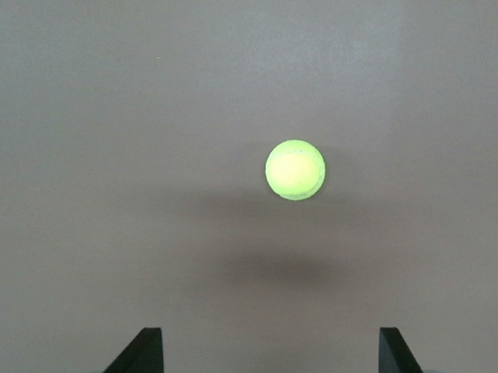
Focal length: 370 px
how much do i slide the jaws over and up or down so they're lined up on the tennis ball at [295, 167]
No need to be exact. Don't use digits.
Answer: One centimetre to the right and seven centimetres up.
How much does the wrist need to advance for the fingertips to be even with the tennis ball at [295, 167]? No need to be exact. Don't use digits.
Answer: Twenty-three centimetres.
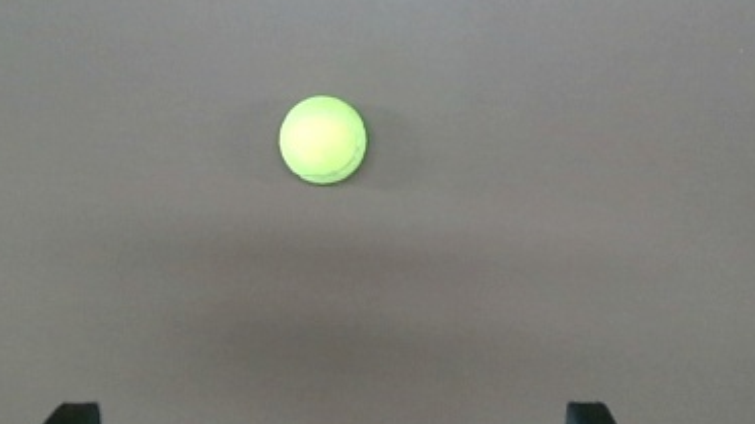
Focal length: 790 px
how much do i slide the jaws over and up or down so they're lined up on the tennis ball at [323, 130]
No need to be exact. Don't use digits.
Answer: Four centimetres to the left and two centimetres up.
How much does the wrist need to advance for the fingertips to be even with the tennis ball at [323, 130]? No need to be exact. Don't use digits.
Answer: Forty-two centimetres.
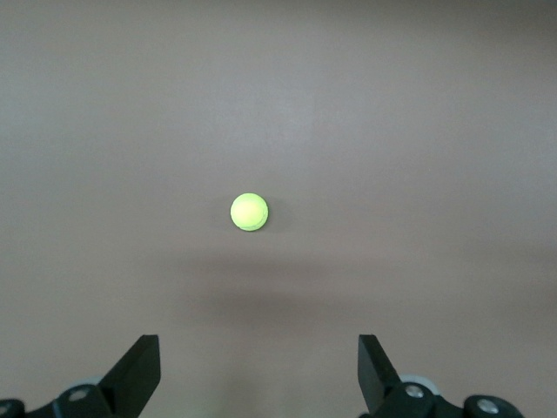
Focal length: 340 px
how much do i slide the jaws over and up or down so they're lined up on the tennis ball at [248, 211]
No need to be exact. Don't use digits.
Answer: Five centimetres to the left and three centimetres up.
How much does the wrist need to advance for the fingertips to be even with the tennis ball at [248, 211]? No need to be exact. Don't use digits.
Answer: Forty-two centimetres.
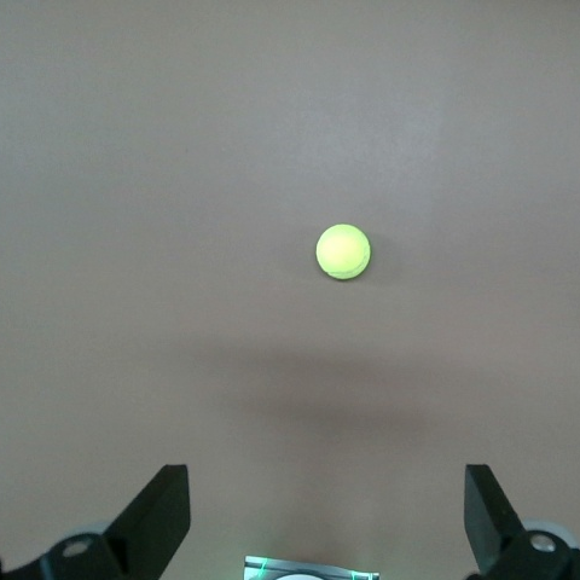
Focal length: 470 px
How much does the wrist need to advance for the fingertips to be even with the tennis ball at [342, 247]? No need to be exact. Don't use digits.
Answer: Forty centimetres.
